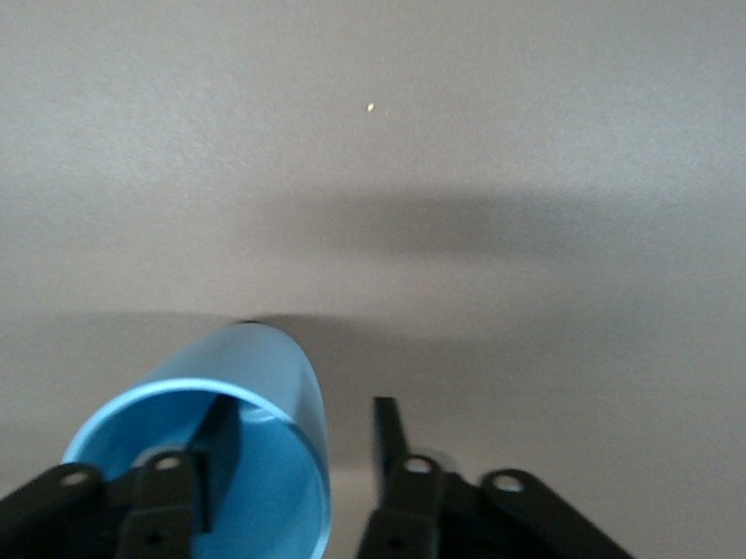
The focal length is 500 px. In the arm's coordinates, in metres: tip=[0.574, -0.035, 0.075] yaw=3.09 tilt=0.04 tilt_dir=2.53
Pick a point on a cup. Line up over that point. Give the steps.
Cup: at (257, 386)
Where the gripper would land: (307, 402)
Error right in the picture ≈ -0.012 m
Error up in the picture ≈ 0.026 m
Picture right, in the arm's axes = (cos(yaw), sin(yaw)) = (cos(3.09), sin(3.09)) = (-0.999, 0.052)
Picture up, in the arm's axes = (-sin(yaw), cos(yaw)) = (-0.052, -0.999)
Move = error right * picture right + error up * picture up = -0.012 * (-0.999, 0.052) + 0.026 * (-0.052, -0.999) = (0.011, -0.027) m
Goal = tip + move = (0.574, -0.035) + (0.011, -0.027) = (0.585, -0.062) m
Length of the move = sqrt(0.011^2 + (-0.027)^2) = 0.029 m
Lined up before moving (within 0.02 m)? 0.029 >= 0.02, so no
